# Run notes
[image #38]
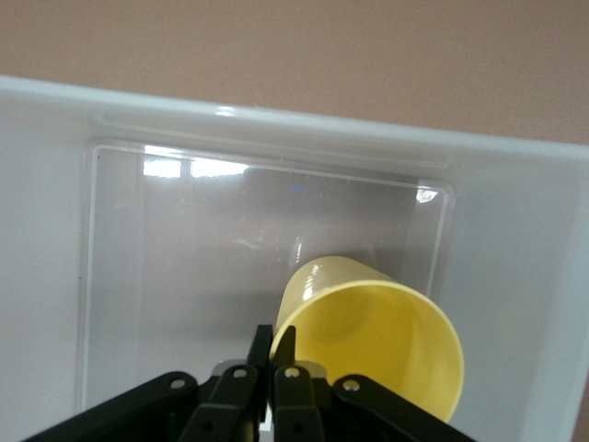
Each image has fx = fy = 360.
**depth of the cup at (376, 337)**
7.9 in.

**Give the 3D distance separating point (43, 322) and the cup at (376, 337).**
8.1 in.

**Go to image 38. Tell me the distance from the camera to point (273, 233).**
8.4 in.

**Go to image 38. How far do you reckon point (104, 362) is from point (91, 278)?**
2.2 in.

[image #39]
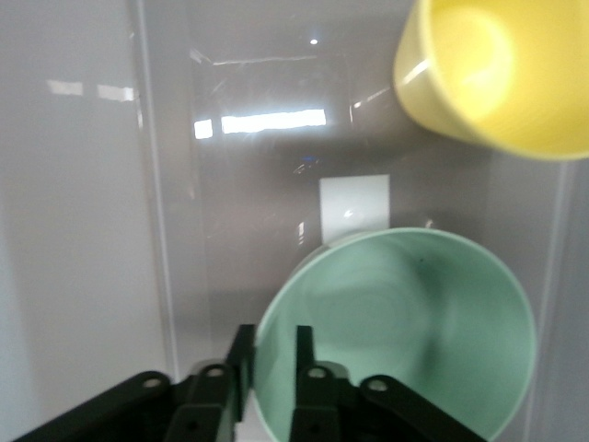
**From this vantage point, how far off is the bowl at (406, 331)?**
7.6 in.

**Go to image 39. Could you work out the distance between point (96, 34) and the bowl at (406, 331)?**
8.6 in.

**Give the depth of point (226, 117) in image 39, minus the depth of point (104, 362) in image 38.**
-1.8 in.

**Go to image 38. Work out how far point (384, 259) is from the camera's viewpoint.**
8.5 in.

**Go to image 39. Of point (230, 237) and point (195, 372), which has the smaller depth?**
Point (195, 372).

